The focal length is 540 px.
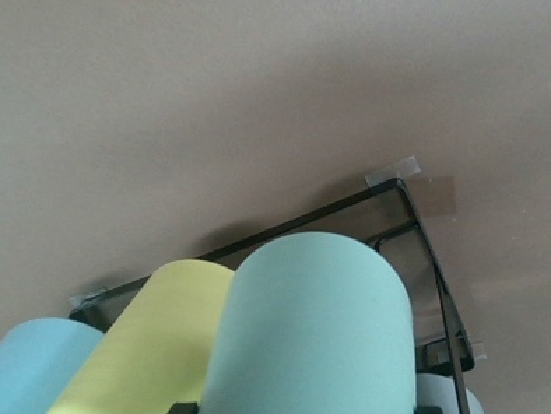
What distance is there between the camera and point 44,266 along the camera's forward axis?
1.180 ft

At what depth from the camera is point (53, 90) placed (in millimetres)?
318

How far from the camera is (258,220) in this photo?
0.324 m

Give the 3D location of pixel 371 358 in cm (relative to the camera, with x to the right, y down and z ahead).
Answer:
(2.6, 4.2, 14.5)

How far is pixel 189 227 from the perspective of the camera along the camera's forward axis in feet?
1.092

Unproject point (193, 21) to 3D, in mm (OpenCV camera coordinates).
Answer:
(-41, -96, 292)

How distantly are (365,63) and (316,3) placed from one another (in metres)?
0.039

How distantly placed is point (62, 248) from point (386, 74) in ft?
0.733

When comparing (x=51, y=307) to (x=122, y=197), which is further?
(x=51, y=307)

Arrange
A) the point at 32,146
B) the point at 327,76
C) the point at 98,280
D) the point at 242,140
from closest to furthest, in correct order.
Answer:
1. the point at 327,76
2. the point at 242,140
3. the point at 32,146
4. the point at 98,280

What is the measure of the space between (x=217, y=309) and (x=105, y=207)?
0.144 meters

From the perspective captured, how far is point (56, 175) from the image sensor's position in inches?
13.24

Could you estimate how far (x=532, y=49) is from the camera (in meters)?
0.265

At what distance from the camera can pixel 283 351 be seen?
0.478 ft

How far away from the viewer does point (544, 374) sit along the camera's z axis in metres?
0.327

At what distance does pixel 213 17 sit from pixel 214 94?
39 millimetres

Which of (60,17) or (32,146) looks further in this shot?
(32,146)

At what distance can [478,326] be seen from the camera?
0.323 metres

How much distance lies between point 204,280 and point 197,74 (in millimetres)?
122

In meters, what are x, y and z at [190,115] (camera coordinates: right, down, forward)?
(-0.046, -0.050, 0.309)

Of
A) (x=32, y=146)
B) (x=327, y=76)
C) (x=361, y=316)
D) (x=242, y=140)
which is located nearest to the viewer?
(x=361, y=316)

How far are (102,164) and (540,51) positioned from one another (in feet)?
0.815

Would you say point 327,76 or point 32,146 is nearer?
point 327,76
